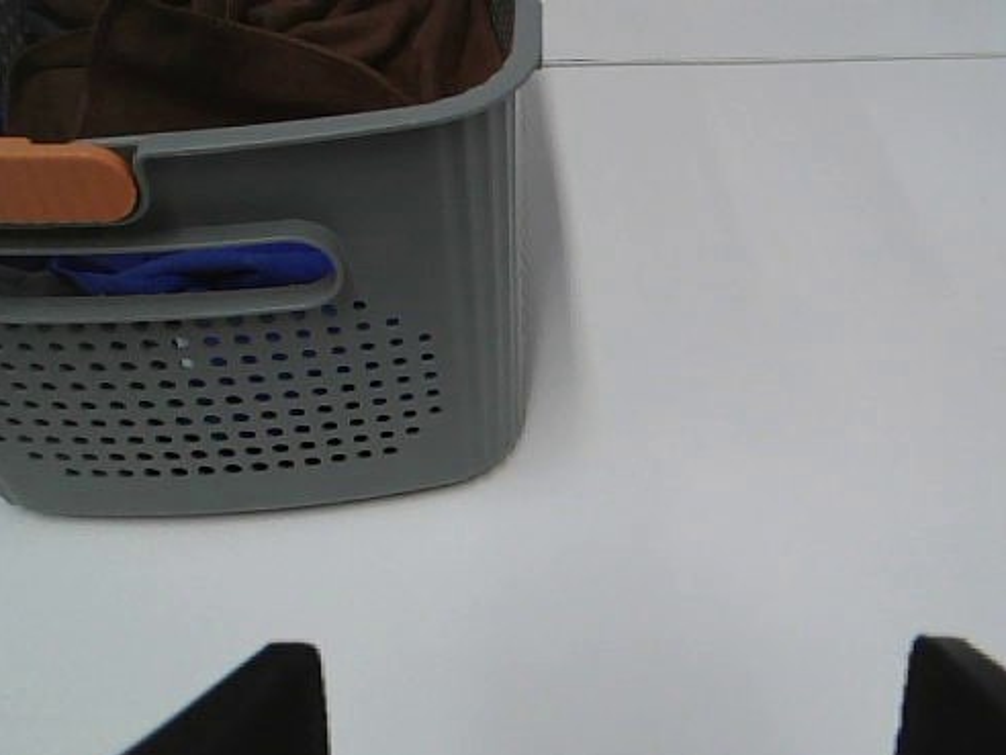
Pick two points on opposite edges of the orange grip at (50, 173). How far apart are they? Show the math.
Real span ≈ 2.3 cm
Endpoints: (50, 144), (50, 221)
Span in the image = 221 − 144 = 77 px
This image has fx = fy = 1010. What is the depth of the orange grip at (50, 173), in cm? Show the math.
Distance from the camera = focal length × real span ÷ span in the image = 1010 × 2.3 ÷ 77 = 30.2 cm
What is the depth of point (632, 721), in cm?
38.3
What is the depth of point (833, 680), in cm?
39.6
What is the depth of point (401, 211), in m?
0.325
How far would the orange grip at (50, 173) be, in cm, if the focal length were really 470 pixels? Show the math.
Distance from the camera = focal length × real span ÷ span in the image = 470 × 2.3 ÷ 77 = 14.0 cm
